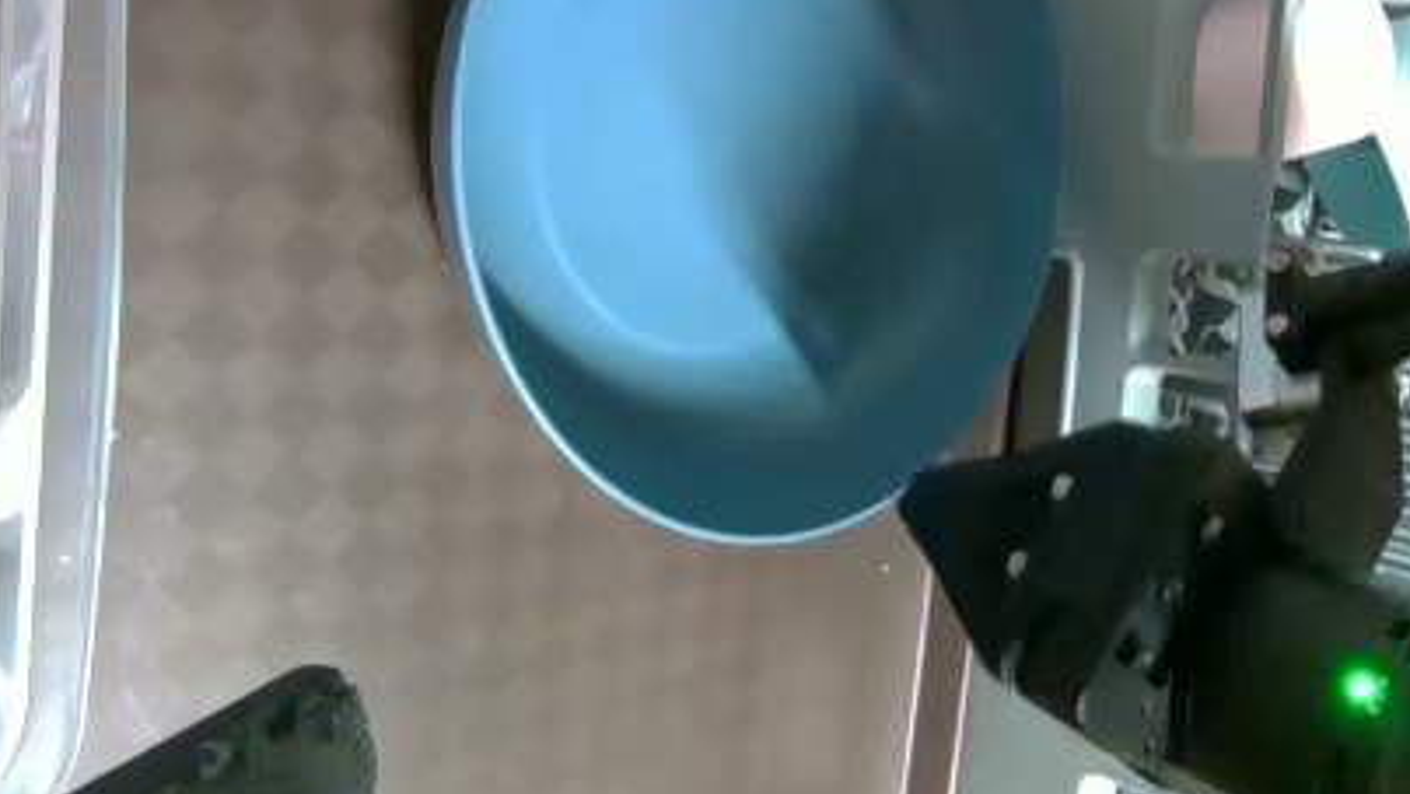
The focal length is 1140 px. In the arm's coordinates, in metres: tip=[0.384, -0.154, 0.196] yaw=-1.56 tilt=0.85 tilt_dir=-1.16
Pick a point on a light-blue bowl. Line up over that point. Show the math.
Light-blue bowl: pixel (746, 131)
Going straight down, the gripper lands at: (156, 370)
Gap right in the image ~ 0.156 m
Gap up in the image ~ 0.050 m
Image right, in the arm's axes = (cos(yaw), sin(yaw)) = (cos(-1.56), sin(-1.56)) = (0.011, -1.000)
Image up, in the arm's axes = (-sin(yaw), cos(yaw)) = (1.000, 0.011)
Move = gap right * image right + gap up * image up = 0.156 * (0.011, -1.000) + 0.050 * (1.000, 0.011) = (0.052, -0.155) m
Target = tip + move = (0.384, -0.154) + (0.052, -0.155) = (0.436, -0.309) m
Distance to move = sqrt(0.052**2 + (-0.155)**2) = 0.163 m
Lined up before the move (within 0.02 m)? 0.163 >= 0.02, so no
